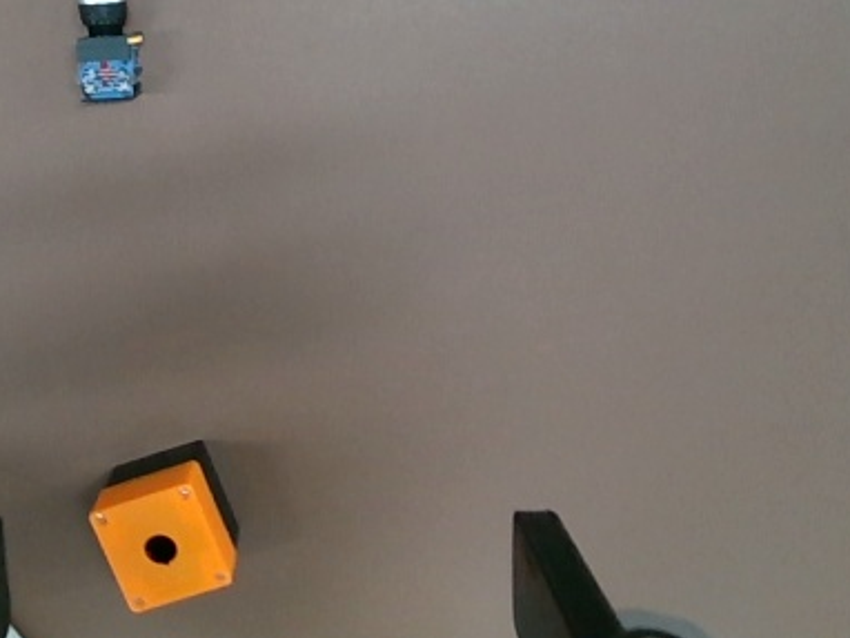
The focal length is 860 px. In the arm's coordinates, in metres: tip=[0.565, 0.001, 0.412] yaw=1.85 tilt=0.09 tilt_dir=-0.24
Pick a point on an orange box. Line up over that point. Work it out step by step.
Orange box: pixel (165, 525)
Spot straight below the gripper: (321, 181)
Offset right in the image ≈ -0.103 m
Offset up in the image ≈ -0.219 m
Image right, in the arm's axes = (cos(yaw), sin(yaw)) = (cos(1.85), sin(1.85)) = (-0.276, 0.961)
Image up, in the arm's axes = (-sin(yaw), cos(yaw)) = (-0.961, -0.276)
Move = offset right · image right + offset up · image up = -0.103 · (-0.276, 0.961) + (-0.219) · (-0.961, -0.276) = (0.239, -0.039) m
Target = tip + move = (0.565, 0.001) + (0.239, -0.039) = (0.804, -0.038) m
Distance to move = √(0.239² + (-0.039)²) = 0.242 m
Lined up to begin with (within 0.02 m)? 0.242 ≥ 0.02, so no
